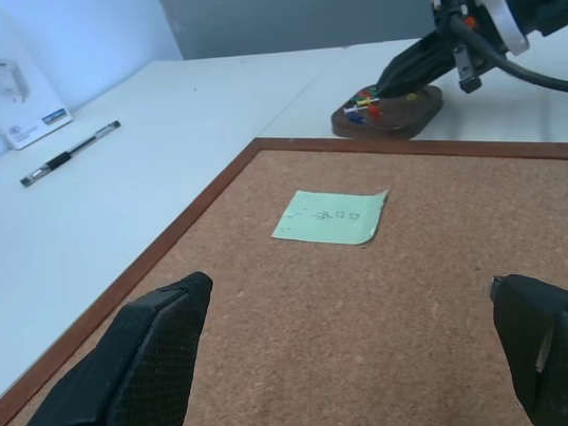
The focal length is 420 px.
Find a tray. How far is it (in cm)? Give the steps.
Position in the image: (399, 114)
Opposite edges: (335, 111), (438, 111)
Apparent size = 438 − 335 = 103 px
True size ≈ 9.6 cm
Depth = focal length × true size / apparent size = 420 × 9.6 / 103 = 39.1 cm
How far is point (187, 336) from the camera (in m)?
0.088
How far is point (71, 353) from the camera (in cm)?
23.7
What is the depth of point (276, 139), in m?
0.383
